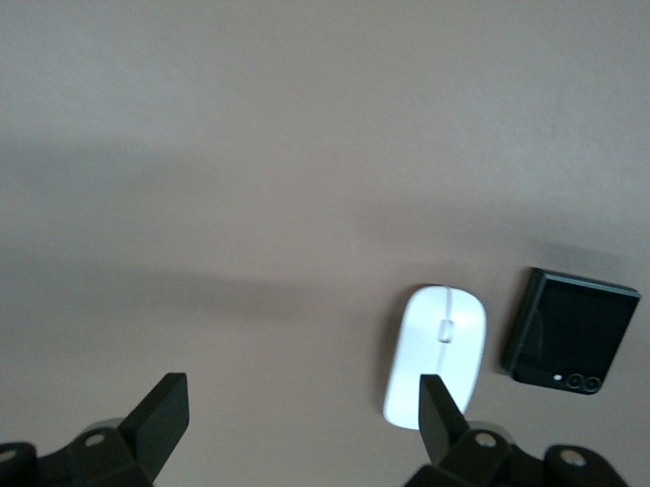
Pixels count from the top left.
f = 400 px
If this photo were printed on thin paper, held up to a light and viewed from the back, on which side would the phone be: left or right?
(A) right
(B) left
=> (B)
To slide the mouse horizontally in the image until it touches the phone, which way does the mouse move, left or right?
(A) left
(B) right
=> (B)
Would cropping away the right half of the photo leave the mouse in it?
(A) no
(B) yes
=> (A)
